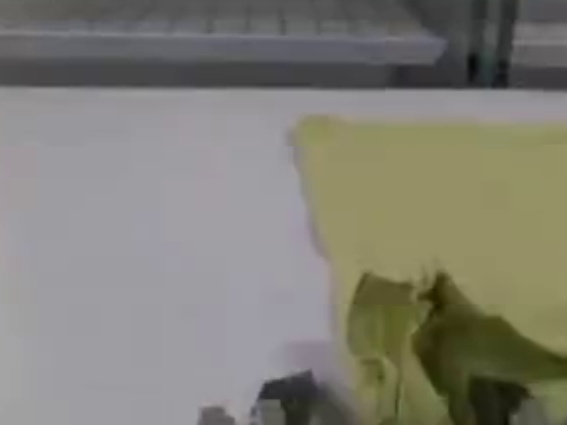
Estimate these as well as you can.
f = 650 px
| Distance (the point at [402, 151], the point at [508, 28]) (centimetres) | 56 |
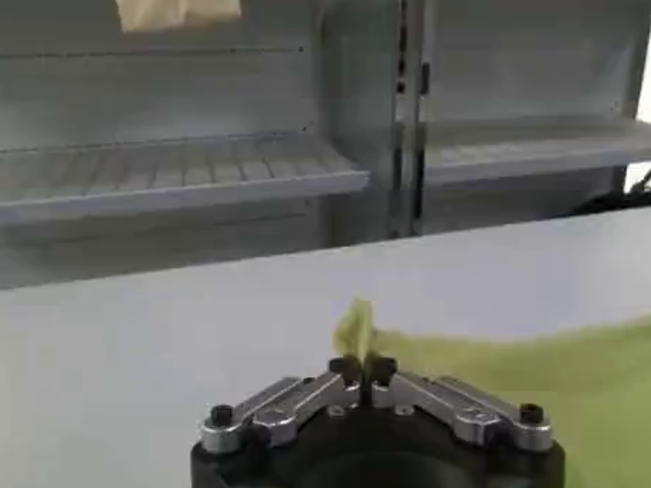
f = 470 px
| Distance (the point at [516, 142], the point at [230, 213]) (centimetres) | 75 |
